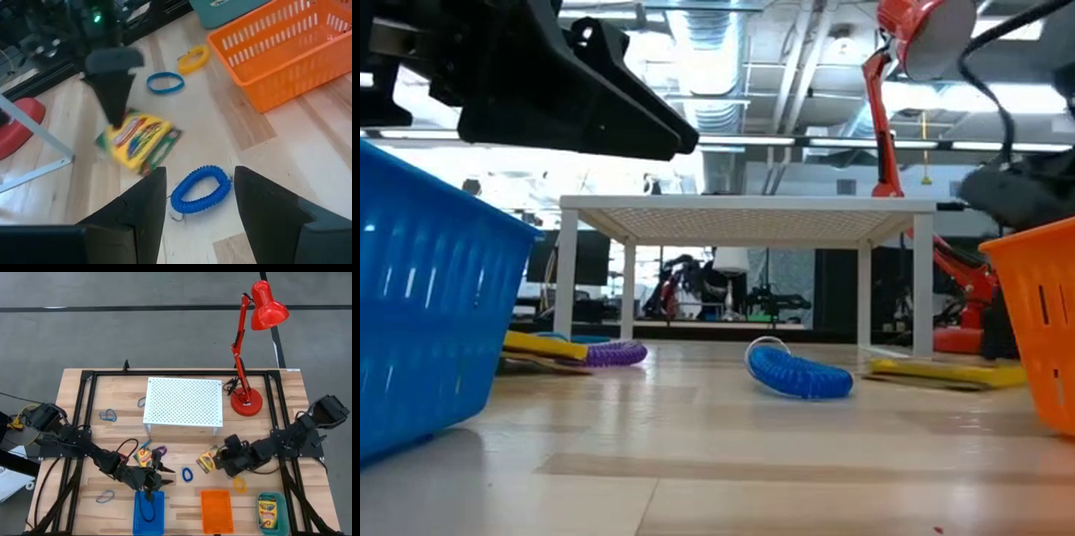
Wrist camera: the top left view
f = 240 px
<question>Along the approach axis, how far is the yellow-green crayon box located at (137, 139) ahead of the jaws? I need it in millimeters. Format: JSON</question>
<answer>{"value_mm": 173}</answer>
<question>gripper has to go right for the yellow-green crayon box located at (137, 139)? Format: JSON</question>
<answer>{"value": false}</answer>
